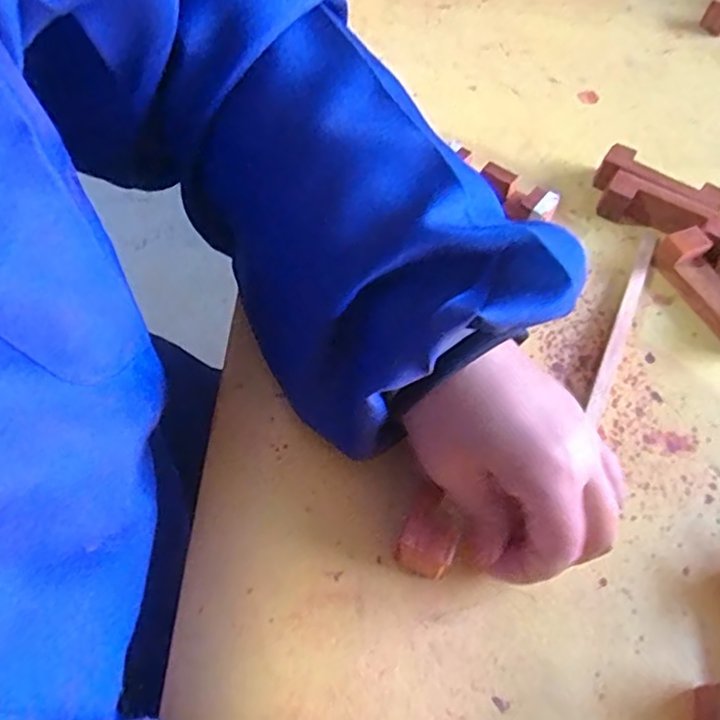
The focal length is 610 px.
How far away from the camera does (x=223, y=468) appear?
0.291m

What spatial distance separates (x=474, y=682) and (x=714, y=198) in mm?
316

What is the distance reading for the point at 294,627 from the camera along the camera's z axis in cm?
24.7

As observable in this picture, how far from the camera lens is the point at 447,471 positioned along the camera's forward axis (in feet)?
0.794

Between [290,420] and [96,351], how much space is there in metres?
0.113

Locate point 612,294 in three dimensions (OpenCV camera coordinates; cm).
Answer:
(14.8, -3.8, 35.6)

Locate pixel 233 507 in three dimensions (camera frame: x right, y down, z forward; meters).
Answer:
(-0.058, 0.068, 0.278)

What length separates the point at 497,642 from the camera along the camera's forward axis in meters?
0.248

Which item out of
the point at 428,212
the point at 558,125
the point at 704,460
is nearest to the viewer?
the point at 428,212

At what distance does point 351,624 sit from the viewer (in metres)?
0.249

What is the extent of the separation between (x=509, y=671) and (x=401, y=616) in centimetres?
4.7

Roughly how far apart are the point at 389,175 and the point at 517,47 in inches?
12.94

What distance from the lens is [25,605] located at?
186 millimetres

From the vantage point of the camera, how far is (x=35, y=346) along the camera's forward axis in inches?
7.14

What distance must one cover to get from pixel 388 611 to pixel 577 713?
8.1cm

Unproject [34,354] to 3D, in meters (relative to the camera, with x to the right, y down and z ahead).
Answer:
(-0.098, -0.001, 0.181)

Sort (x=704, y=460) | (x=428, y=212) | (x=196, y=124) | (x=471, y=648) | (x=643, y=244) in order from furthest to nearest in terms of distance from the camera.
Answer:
(x=643, y=244), (x=704, y=460), (x=196, y=124), (x=471, y=648), (x=428, y=212)

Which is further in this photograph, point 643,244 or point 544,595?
point 643,244

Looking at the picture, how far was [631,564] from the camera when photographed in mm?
272

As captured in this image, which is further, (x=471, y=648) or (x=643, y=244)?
(x=643, y=244)

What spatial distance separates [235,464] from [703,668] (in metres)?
0.218

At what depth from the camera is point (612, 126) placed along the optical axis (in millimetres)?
442

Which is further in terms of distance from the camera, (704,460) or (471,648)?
(704,460)
